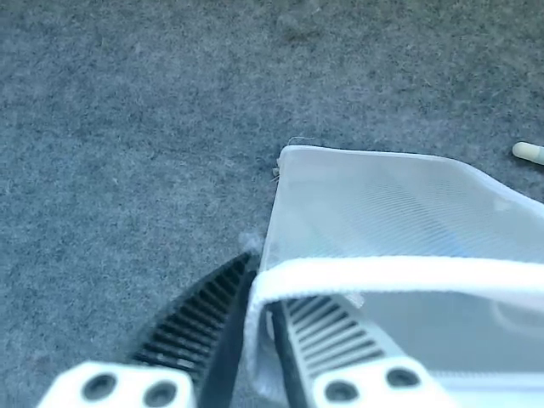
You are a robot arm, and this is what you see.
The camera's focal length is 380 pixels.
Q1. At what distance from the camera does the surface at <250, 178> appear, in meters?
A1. 0.289

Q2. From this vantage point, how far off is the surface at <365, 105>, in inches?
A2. 11.5

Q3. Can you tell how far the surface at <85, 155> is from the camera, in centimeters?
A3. 29.6

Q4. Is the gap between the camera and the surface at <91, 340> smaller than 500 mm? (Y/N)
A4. Y.

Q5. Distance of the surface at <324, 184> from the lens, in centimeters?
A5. 27.4

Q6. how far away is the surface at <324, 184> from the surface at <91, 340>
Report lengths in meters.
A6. 0.201

